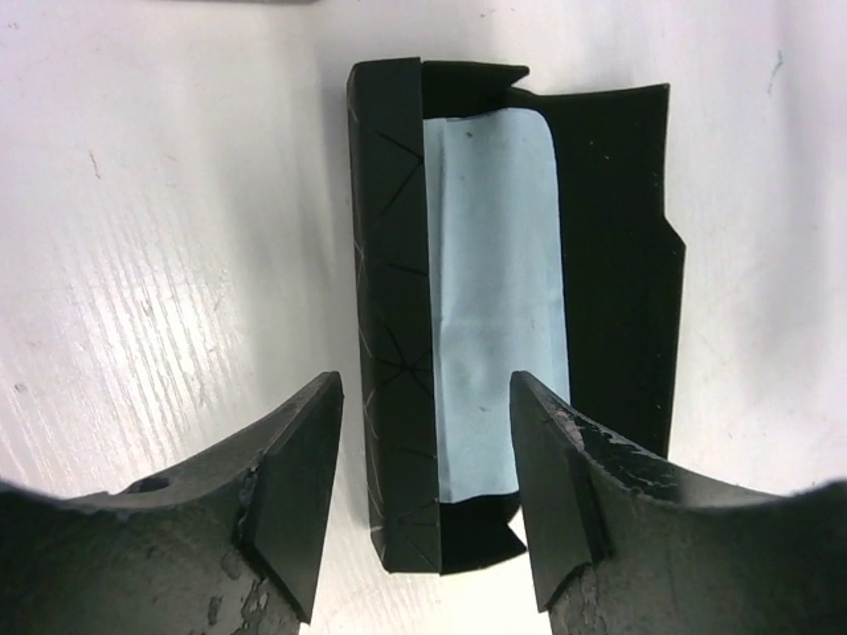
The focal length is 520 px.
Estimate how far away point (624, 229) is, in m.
0.194
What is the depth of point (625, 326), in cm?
19.3
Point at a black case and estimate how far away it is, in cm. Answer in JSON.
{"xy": [622, 250], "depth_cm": 19.5}
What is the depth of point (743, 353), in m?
0.232
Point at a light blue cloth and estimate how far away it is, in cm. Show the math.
Pixel: (492, 188)
Opposite edges: (488, 114), (507, 493)
Apparent size = sqrt((507 - 488)^2 + (493 - 114)^2) = 379 px
True size ≈ 13.8 cm
Depth = focal length * true size / apparent size = 520 * 13.8 / 379 = 18.9 cm
